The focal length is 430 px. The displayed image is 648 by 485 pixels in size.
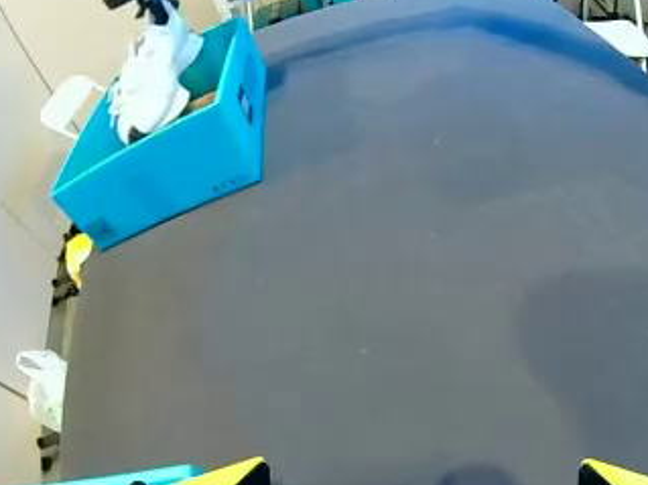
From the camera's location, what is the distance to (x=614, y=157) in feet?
1.445

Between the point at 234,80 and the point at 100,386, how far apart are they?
448mm

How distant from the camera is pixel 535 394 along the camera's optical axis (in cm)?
31.0

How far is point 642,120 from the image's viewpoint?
0.467 m

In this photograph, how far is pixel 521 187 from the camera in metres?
0.453

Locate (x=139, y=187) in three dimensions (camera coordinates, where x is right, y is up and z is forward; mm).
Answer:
(-266, 83, 572)

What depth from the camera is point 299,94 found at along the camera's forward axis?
73.2cm

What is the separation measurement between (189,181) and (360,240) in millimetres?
267

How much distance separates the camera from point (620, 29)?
1265 millimetres

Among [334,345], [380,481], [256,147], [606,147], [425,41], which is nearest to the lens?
[380,481]

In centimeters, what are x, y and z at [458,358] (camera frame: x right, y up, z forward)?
(11.7, -10.2, 35.6)

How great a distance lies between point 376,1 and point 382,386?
958 mm

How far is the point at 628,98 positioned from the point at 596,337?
16.45 inches

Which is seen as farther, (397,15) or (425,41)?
(397,15)

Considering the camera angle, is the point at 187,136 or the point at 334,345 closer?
the point at 334,345

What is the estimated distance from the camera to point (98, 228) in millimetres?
611

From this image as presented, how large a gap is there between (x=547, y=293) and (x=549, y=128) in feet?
0.857

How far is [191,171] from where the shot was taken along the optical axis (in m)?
0.568

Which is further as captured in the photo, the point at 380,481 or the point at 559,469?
the point at 380,481

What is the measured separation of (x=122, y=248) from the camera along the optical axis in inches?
24.84

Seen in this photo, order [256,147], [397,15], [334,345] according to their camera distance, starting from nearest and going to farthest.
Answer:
[334,345]
[256,147]
[397,15]

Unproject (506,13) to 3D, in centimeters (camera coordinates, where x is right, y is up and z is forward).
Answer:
(34.9, 50.4, 76.1)

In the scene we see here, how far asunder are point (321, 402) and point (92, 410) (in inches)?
12.61
